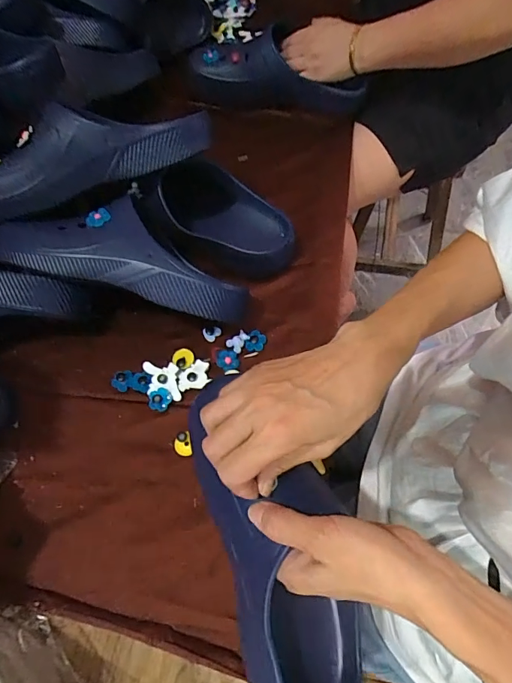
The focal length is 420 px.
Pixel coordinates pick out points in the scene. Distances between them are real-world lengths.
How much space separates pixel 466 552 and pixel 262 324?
0.30m

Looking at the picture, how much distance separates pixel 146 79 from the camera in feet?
2.19

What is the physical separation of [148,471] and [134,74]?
601 mm

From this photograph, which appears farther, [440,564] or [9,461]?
[9,461]

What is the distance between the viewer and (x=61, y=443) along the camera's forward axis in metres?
0.46

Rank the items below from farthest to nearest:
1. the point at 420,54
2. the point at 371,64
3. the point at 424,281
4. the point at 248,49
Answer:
the point at 248,49 → the point at 371,64 → the point at 420,54 → the point at 424,281

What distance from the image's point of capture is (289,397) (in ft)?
0.85

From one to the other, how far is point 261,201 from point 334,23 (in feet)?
1.06

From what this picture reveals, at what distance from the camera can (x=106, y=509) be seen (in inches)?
16.49

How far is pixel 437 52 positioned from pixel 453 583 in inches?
23.75

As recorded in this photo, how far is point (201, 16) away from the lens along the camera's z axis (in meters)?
0.78

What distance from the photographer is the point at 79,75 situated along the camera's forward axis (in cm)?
65.0

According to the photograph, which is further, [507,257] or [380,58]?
[380,58]

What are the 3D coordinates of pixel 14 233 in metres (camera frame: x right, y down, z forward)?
(-0.255, -0.114, 0.443)

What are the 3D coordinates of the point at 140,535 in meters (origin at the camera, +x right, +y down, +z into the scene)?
(-0.110, 0.186, 0.402)

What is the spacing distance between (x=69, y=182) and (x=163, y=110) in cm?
37.2

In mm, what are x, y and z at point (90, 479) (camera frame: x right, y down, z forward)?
(-172, 143, 435)

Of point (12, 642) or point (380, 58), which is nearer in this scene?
point (12, 642)

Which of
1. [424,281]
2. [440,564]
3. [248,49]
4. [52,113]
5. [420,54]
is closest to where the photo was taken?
[440,564]

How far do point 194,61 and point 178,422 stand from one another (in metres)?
0.58

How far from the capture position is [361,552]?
9.53 inches

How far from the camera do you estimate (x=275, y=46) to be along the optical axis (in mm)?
640

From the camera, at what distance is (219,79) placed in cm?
68.3
